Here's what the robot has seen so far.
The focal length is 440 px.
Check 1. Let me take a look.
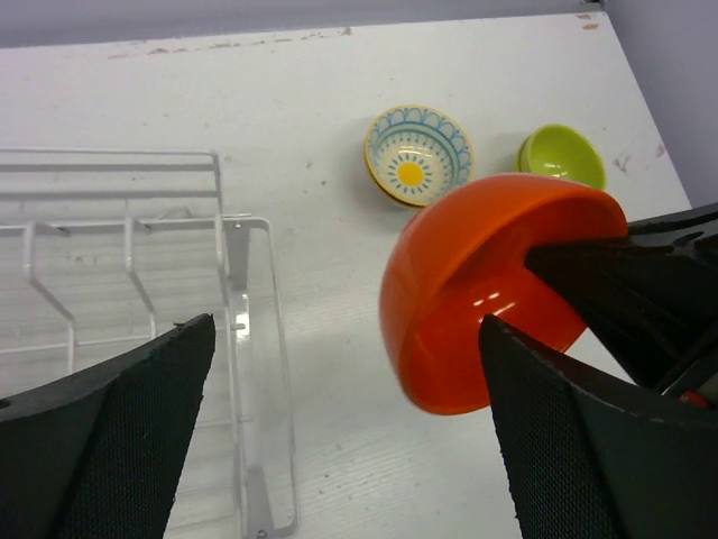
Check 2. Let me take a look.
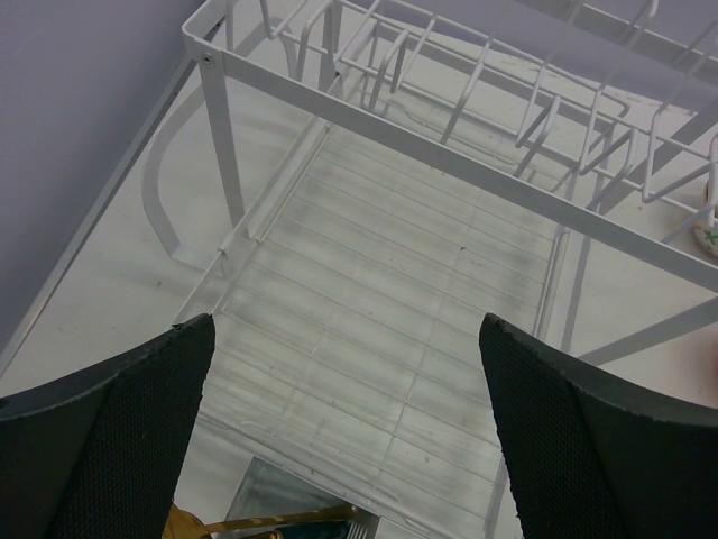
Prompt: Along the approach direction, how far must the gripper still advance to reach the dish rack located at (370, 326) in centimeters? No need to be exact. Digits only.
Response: 16

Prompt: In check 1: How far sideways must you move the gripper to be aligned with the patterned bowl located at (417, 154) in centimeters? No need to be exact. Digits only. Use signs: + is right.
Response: +7

